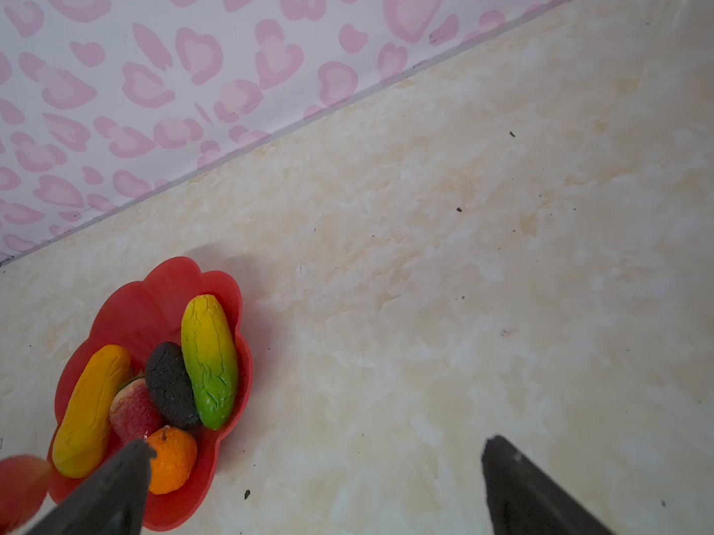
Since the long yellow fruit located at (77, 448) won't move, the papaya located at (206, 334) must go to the left in the image to meet it.
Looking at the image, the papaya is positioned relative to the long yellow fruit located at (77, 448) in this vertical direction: up.
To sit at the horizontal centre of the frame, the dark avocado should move right.
